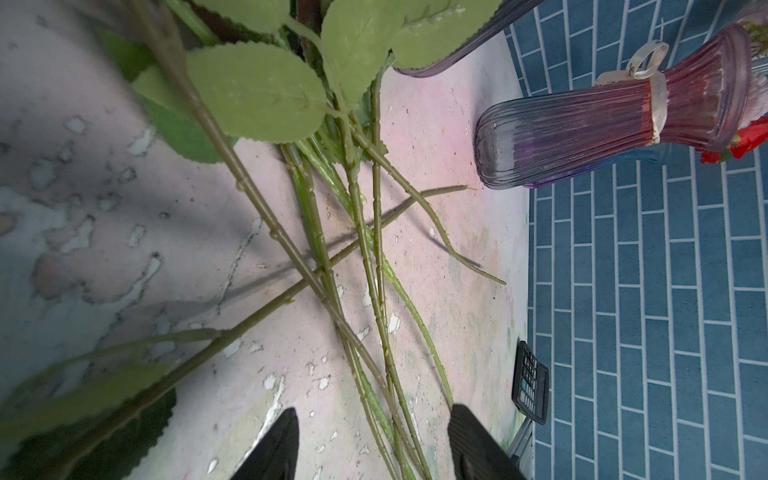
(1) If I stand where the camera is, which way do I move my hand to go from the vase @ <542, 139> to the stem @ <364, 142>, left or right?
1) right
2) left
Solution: 2) left
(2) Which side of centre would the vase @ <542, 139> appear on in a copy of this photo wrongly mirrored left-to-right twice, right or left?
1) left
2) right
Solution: 2) right
